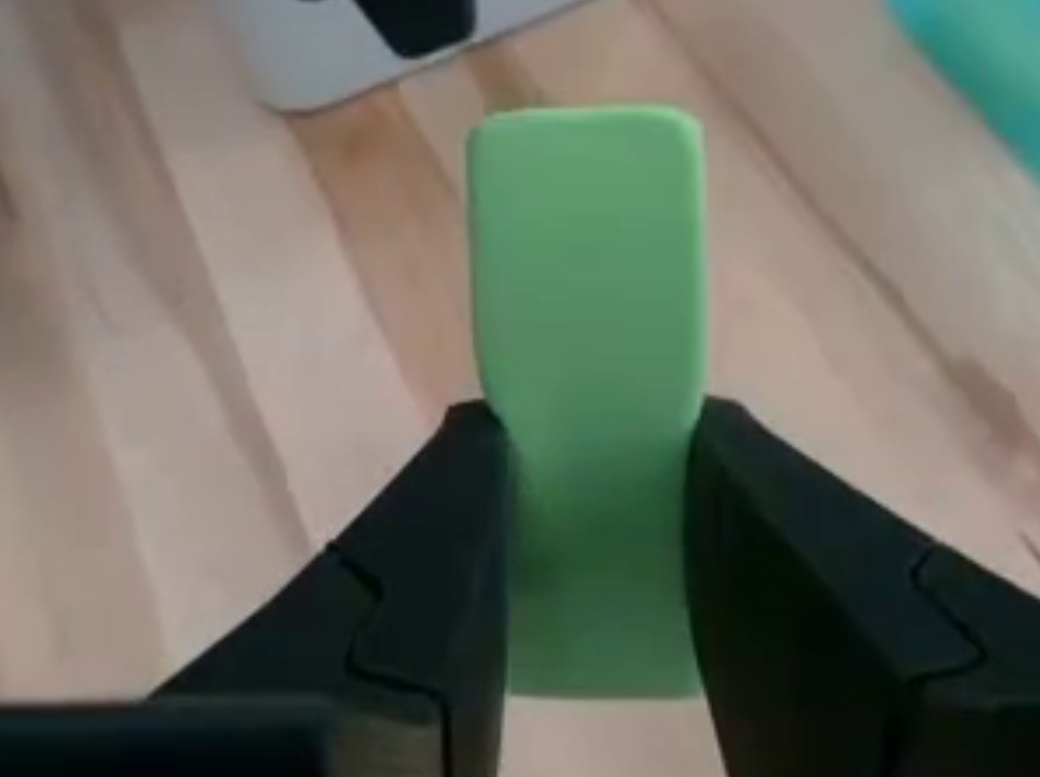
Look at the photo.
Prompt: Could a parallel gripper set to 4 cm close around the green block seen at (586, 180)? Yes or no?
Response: yes

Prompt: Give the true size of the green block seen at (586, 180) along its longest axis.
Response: Along its longest axis, the green block seen at (586, 180) measures 5.4 cm.

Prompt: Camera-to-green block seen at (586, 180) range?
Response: In this image, the depth of the green block seen at (586, 180) is roughly 10.0 cm.

